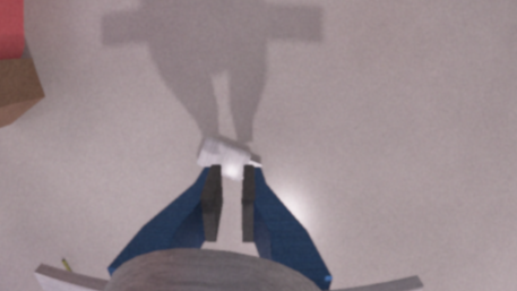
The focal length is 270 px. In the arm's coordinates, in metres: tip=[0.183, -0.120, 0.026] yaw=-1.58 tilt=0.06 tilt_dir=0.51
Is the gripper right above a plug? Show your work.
Plug: pixel (225, 157)
Where the gripper would land: (237, 165)
Offset right in the image ≈ -0.007 m
Offset up in the image ≈ 0.005 m
Image right, in the arm's axes = (cos(yaw), sin(yaw)) = (cos(-1.58), sin(-1.58)) = (-0.009, -1.000)
Image up, in the arm's axes = (-sin(yaw), cos(yaw)) = (1.000, -0.009)
Move = offset right × image right + offset up × image up = -0.007 × (-0.009, -1.000) + 0.005 × (1.000, -0.009) = (0.005, 0.007) m
Target = tip + move = (0.183, -0.120) + (0.005, 0.007) = (0.188, -0.113) m
Distance to move = √(0.005² + 0.007²) = 0.009 m
Lined up (within 0.02 m)? 0.009 < 0.02, so yes
